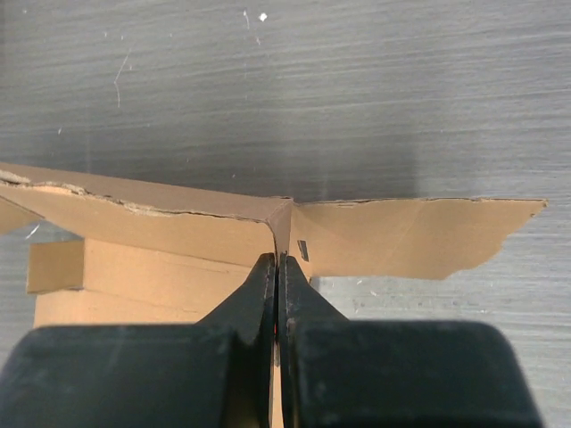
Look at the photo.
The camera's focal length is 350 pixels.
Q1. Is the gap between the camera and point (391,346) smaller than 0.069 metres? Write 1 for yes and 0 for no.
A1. 1

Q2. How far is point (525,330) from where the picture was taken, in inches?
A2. 12.5 inches

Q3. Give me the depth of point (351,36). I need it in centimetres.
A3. 33.7 centimetres

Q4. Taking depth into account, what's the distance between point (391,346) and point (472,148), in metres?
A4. 0.342 metres

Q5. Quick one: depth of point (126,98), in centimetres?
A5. 38.2 centimetres

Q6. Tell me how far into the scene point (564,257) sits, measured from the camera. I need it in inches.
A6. 12.2 inches

